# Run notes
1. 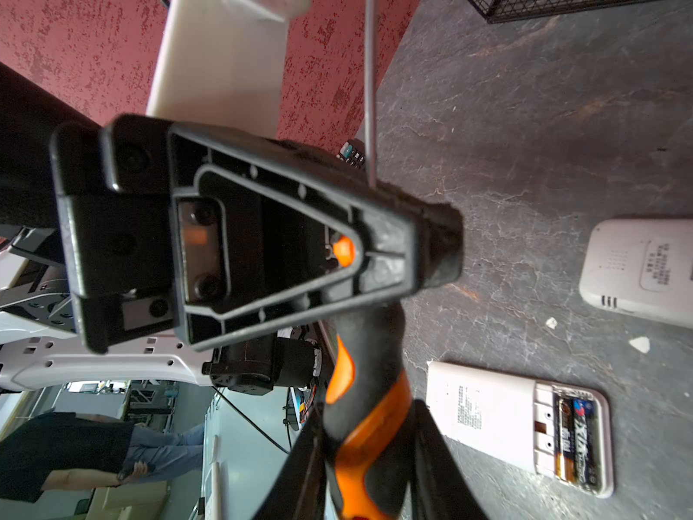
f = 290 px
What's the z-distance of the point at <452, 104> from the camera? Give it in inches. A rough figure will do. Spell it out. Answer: Fourteen inches.
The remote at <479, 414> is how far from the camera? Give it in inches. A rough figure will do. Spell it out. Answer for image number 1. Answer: Eight inches.
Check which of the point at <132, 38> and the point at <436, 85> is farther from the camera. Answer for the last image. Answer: The point at <132, 38>.
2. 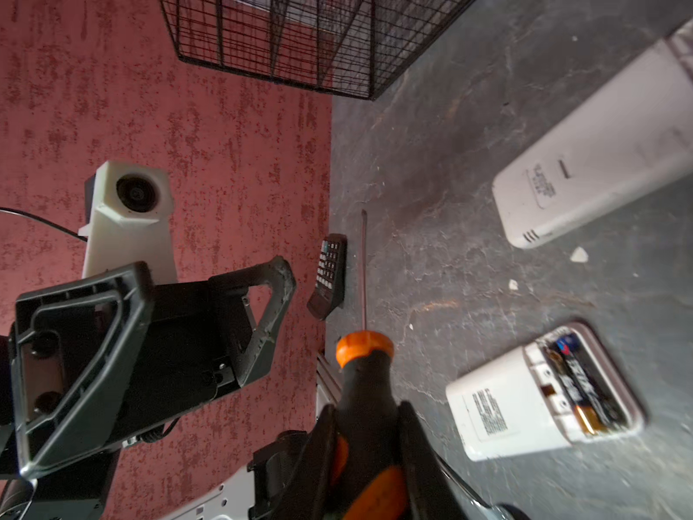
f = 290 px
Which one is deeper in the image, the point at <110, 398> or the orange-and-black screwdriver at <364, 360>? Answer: The point at <110, 398>.
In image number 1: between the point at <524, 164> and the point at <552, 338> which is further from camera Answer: The point at <524, 164>.
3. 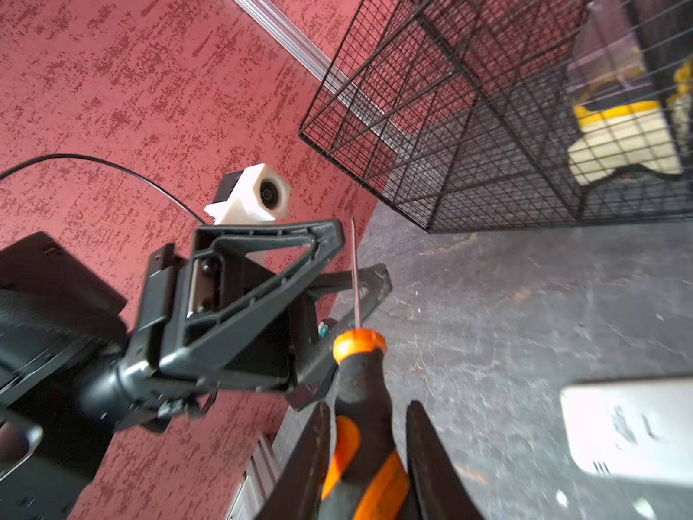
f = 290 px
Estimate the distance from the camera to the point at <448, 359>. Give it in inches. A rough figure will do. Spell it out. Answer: Thirteen inches.
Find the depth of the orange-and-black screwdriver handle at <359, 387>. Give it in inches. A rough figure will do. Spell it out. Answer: Four inches.
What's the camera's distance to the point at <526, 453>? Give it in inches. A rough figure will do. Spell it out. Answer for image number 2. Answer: Eight inches.
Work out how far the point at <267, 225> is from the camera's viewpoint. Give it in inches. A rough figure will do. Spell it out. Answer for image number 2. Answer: Twenty-six inches.
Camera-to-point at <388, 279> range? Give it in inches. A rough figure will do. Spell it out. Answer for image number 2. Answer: Fifteen inches.
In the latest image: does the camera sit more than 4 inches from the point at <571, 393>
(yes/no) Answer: Yes.
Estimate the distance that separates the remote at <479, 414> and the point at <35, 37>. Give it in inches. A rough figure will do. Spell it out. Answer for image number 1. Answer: Twenty-seven inches.
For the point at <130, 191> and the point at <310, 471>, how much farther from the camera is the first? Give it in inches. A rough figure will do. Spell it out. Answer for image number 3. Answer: Eighteen inches.
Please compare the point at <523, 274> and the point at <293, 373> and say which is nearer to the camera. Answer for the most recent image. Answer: The point at <293, 373>.
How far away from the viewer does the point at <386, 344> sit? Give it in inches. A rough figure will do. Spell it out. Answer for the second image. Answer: Four inches.
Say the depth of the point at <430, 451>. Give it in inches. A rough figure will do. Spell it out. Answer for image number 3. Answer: Three inches.
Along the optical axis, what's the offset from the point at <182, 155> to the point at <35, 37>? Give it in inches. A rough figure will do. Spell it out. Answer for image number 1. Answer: Thirteen inches.
